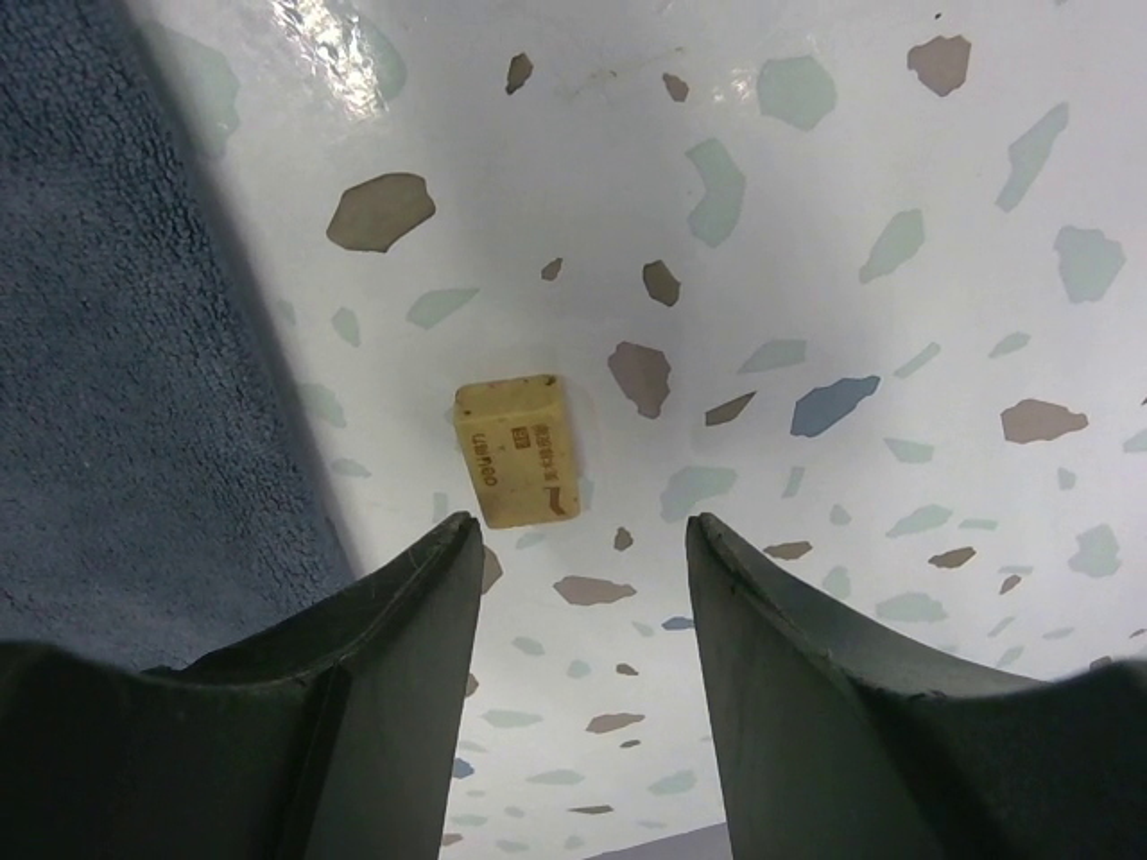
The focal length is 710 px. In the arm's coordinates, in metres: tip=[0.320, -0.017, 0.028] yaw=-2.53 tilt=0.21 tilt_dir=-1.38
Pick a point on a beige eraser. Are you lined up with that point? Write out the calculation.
Beige eraser: pixel (511, 425)
Going straight down, the gripper lands at: (578, 497)
Offset right in the image ≈ -0.013 m
Offset up in the image ≈ 0.020 m
Image right, in the arm's axes = (cos(yaw), sin(yaw)) = (cos(-2.53), sin(-2.53)) = (-0.819, -0.574)
Image up, in the arm's axes = (-sin(yaw), cos(yaw)) = (0.574, -0.819)
Move = offset right × image right + offset up × image up = -0.013 × (-0.819, -0.574) + 0.020 × (0.574, -0.819) = (0.022, -0.009) m
New position = tip + move = (0.320, -0.017) + (0.022, -0.009) = (0.342, -0.026) m
Distance to move = √(0.022² + (-0.009)²) = 0.024 m
Lined up (within 0.02 m)? 0.024 ≥ 0.02, so no
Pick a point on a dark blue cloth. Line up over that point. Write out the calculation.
Dark blue cloth: pixel (165, 529)
Going straight down, the gripper lands at: (578, 497)
Offset right in the image ≈ -0.092 m
Offset up in the image ≈ -0.005 m
Image right, in the arm's axes = (cos(yaw), sin(yaw)) = (cos(-2.53), sin(-2.53)) = (-0.819, -0.574)
Image up, in the arm's axes = (-sin(yaw), cos(yaw)) = (0.574, -0.819)
Move = offset right × image right + offset up × image up = -0.092 × (-0.819, -0.574) + (-0.005) × (0.574, -0.819) = (0.072, 0.057) m
New position = tip + move = (0.320, -0.017) + (0.072, 0.057) = (0.392, 0.040) m
Distance to move = √(0.072² + 0.057²) = 0.092 m
Lined up before moving (within 0.02 m)? 0.092 ≥ 0.02, so no
